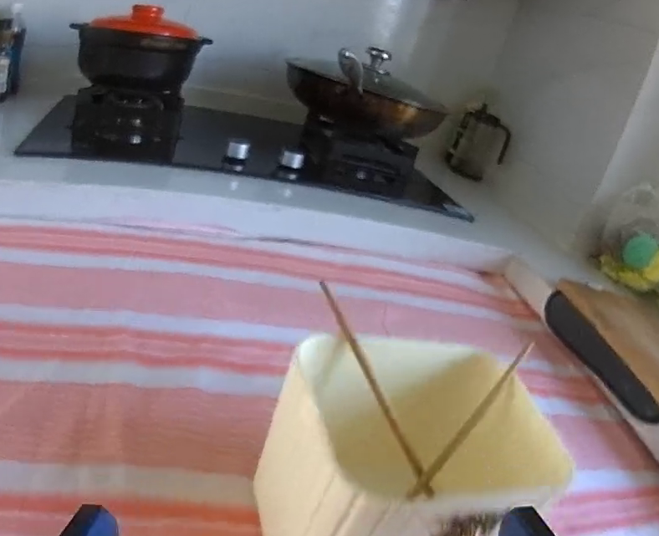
Point (495, 264) and point (72, 231) differ in depth, and the closer of them is point (72, 231).
The distance between the lens and point (490, 329) is 67.2 centimetres.
The photo places point (647, 47) at a depth of 81.9 centimetres.
The estimated depth of point (267, 308) from the camera is 54.9 centimetres.
